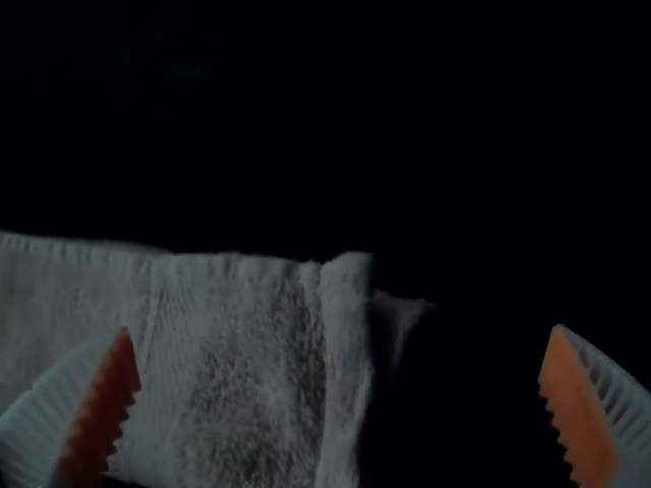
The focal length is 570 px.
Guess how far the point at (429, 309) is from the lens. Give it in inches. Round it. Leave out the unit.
7
